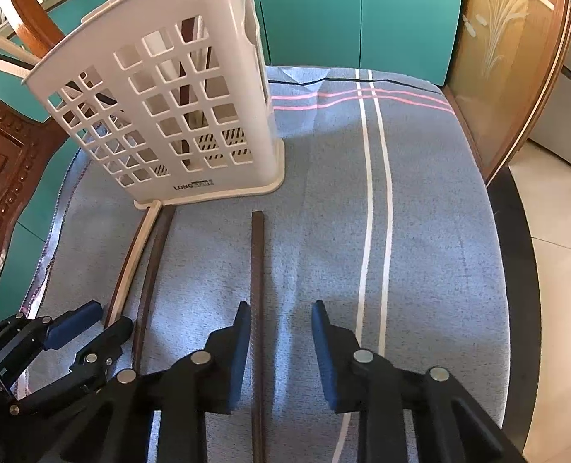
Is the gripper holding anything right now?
No, its fingers are open and nothing is held between them.

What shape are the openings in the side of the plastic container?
They are roughly four-sided, like small slanted squares.

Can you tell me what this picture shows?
A black two-fingered gripper is over a blue-grey cloth surface with thin dark and light sticks lying on it, next to a cream-coloured plastic basket with a lattice of holes.

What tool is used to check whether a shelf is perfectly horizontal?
A spirit level

what is distance of the blue-grey cloth at (x=432, y=224) to the camera
Reply in plain English.
I'd estimate 0.148 meters.

